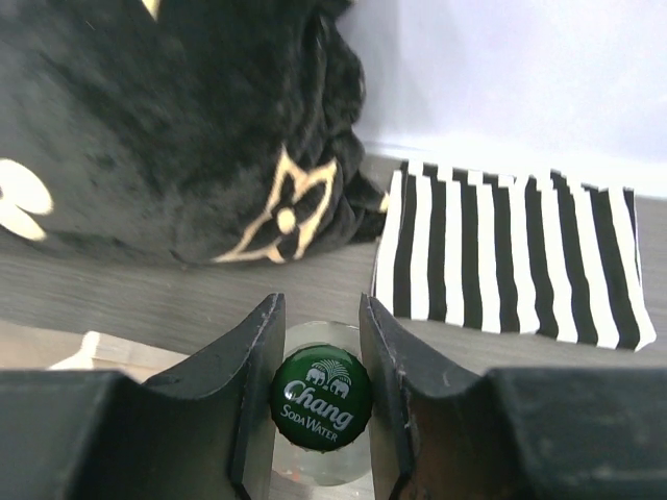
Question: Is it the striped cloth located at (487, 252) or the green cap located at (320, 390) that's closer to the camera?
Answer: green cap

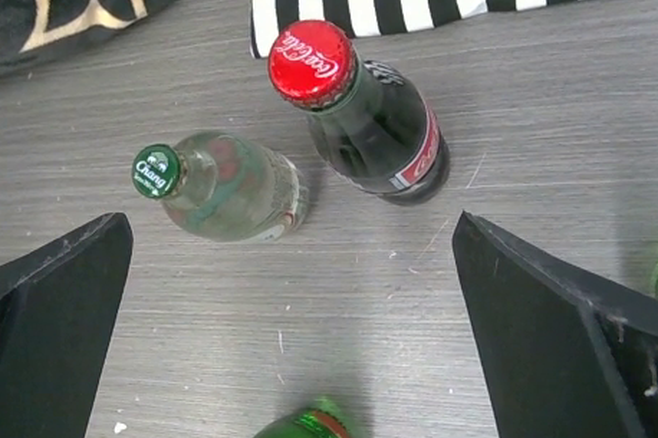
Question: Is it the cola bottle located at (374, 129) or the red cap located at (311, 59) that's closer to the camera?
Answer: red cap

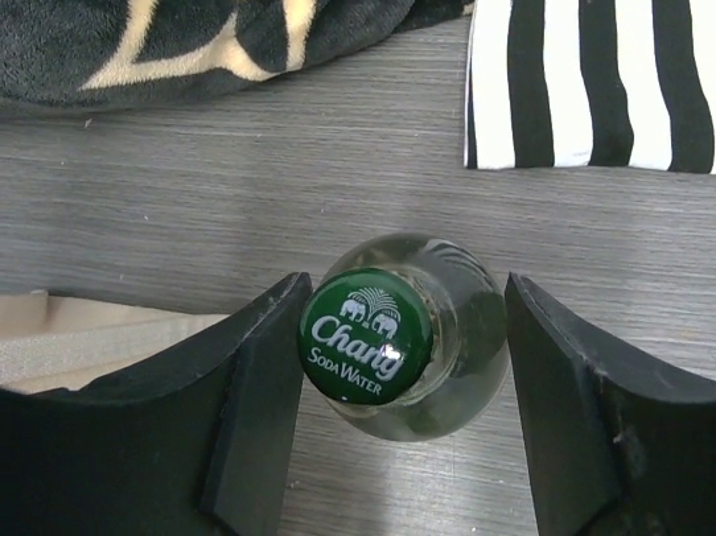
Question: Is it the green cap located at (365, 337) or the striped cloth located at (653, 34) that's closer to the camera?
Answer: green cap

